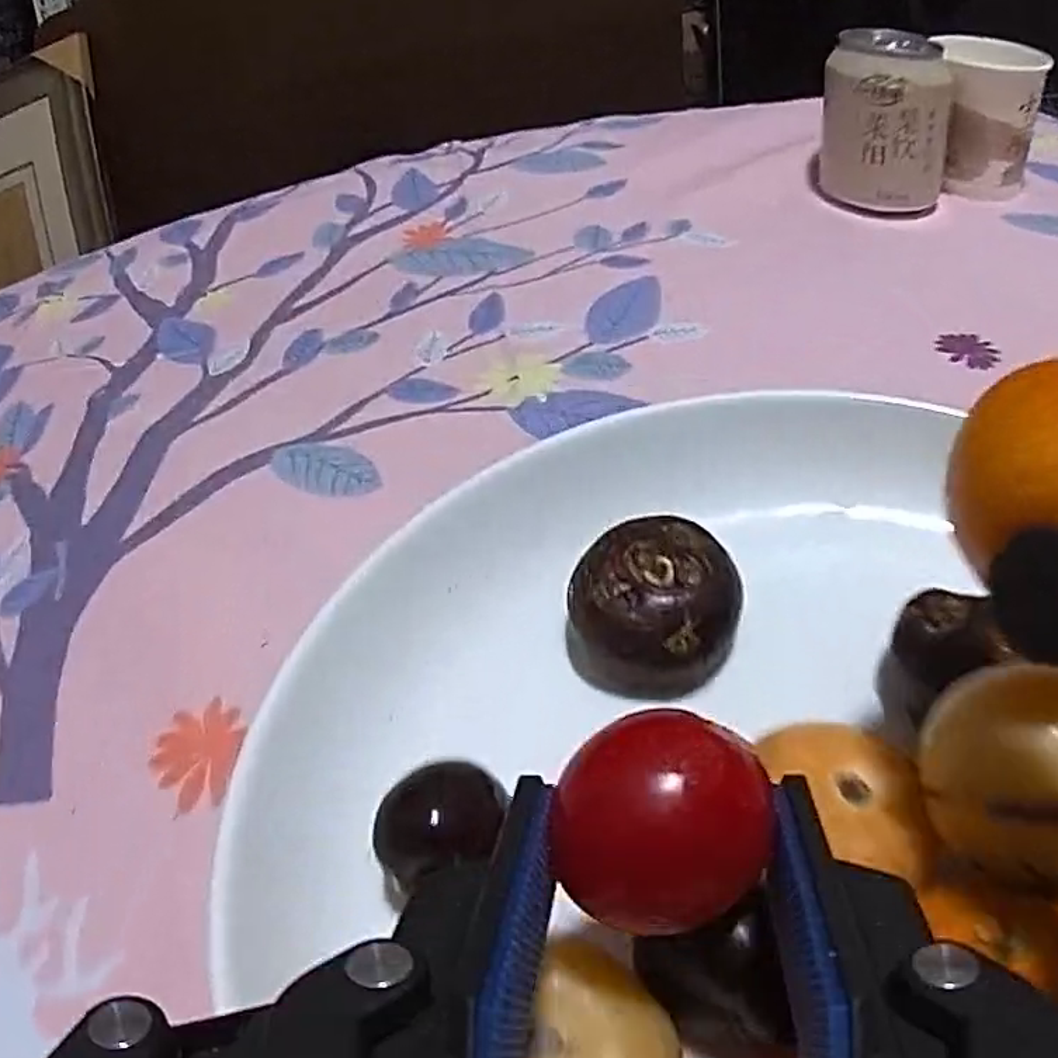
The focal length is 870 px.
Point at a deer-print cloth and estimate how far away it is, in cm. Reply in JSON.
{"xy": [18, 607], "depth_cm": 23.2}
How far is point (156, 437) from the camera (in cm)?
28.9
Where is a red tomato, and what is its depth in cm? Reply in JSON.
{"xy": [658, 835], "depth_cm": 10.3}
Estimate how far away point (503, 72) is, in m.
1.013
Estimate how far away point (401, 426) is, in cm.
28.9
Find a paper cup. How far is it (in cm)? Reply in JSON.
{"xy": [994, 75], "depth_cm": 36.1}
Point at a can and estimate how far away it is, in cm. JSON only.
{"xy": [884, 125], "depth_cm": 36.5}
